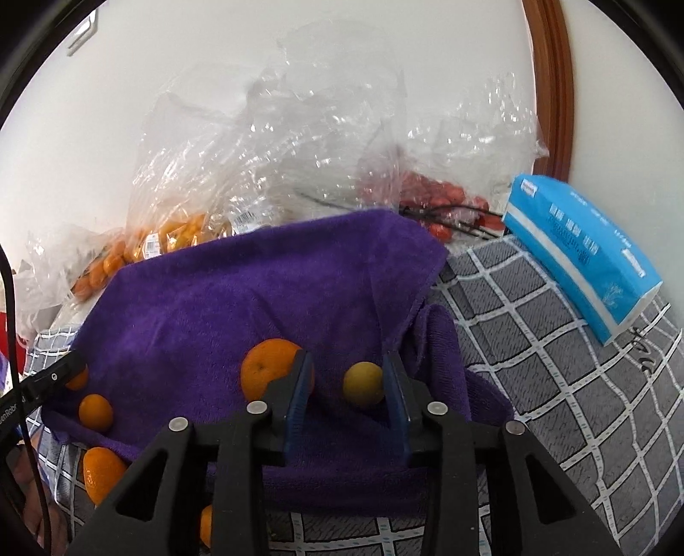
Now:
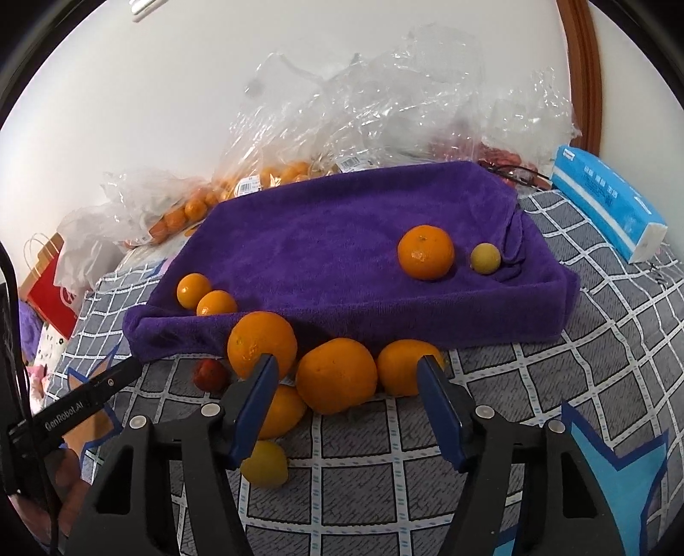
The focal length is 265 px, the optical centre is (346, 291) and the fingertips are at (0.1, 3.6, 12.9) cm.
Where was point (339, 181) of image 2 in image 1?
[222, 248]
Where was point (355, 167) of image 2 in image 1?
[248, 223]
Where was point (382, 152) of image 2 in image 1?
[284, 199]
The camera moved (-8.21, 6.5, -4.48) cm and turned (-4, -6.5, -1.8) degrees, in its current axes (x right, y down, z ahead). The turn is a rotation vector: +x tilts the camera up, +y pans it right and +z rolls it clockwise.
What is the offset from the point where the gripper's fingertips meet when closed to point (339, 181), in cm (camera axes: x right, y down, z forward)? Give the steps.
Match in image 1: (222, 248)
Lens distortion: too large to triangulate
Depth by eye ≈ 28.7 cm
Right of the camera ≈ -0.9 cm
Down from the camera ≈ -12.6 cm
Offset = (right, down, depth) − fingertips = (-0.9, -12.6, 28.7) − (0.1, 3.6, 12.9) = (-1.0, -16.2, 15.8) cm
Between the fingers? no
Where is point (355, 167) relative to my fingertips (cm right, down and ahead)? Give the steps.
Match in image 1: (248, 223)
Lens distortion: too large to triangulate
Depth by eye ≈ 30.7 cm
Right of the camera ≈ 1.1 cm
Down from the camera ≈ -15.6 cm
Offset = (right, down, depth) − fingertips = (1.1, -15.6, 30.7) − (0.1, 3.6, 12.9) = (1.0, -19.2, 17.8) cm
Between the fingers? no
